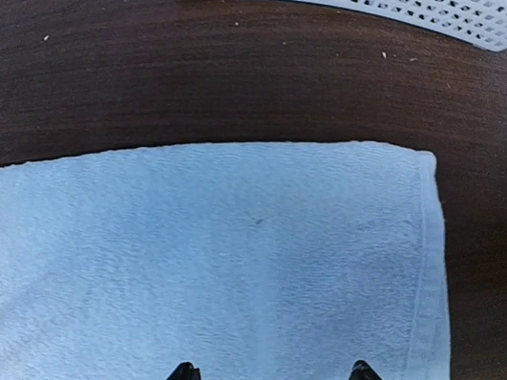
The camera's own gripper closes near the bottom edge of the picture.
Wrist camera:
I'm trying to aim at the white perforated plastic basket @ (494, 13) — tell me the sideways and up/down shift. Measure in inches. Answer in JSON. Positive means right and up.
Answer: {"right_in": 6.1, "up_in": 5.7}
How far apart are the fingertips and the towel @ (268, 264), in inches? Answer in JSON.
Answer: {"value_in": 3.0}
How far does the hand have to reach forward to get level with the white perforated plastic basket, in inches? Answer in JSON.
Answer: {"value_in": 5.4}
